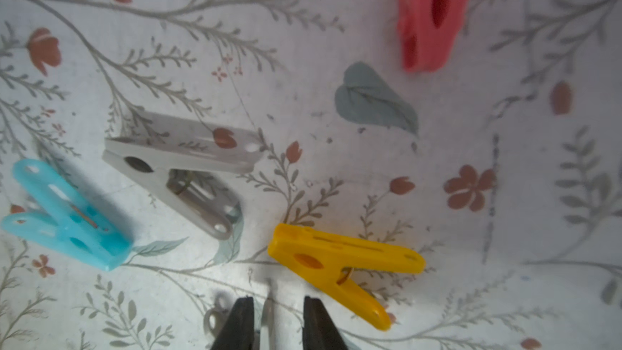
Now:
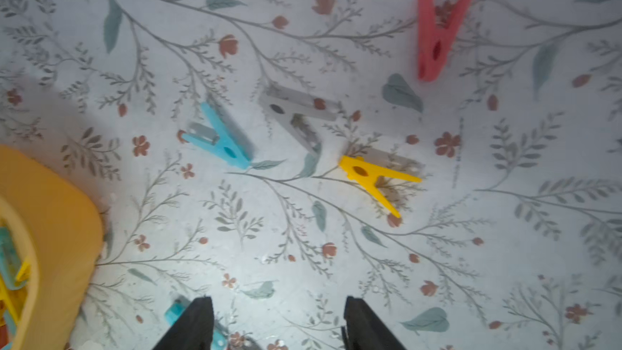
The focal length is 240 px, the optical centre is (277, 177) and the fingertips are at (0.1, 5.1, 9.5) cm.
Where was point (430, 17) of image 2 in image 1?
out of view
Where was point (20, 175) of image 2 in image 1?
out of view
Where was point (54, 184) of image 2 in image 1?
out of view
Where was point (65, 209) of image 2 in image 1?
out of view
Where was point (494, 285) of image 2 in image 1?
out of view
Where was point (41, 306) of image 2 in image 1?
out of view
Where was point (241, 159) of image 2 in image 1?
[100, 254]
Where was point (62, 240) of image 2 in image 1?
out of view
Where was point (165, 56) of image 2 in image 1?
out of view
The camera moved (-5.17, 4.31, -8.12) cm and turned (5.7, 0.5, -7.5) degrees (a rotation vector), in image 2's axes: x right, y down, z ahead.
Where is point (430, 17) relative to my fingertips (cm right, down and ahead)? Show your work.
In image 1: out of view, so can't triangulate
Estimated depth: about 15.0 cm
Right of the camera: about 9.6 cm
Down from the camera: about -9.3 cm
From the fingertips = (right, down, depth) - fingertips = (9.6, -9.3, 15.0) - (0.1, 5.1, 9.5) = (9.5, -14.4, 5.5) cm
If I closed now, would that point be between the fingertips? no
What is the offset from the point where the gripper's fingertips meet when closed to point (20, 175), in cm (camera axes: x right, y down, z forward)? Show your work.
In image 1: out of view, so can't triangulate
Estimated depth: about 17.6 cm
Right of the camera = (x - centre x) * depth / focal length = (20 - 277) * 17.6 / 240 = -18.8 cm
Down from the camera = (y - centre y) * depth / focal length = (175 - 177) * 17.6 / 240 = -0.1 cm
From the fingertips = (right, down, depth) - fingertips = (-18.8, -0.1, 17.6) - (0.1, 5.1, 9.5) = (-18.9, -5.2, 8.1) cm
If I closed now, would that point be between the fingertips? no
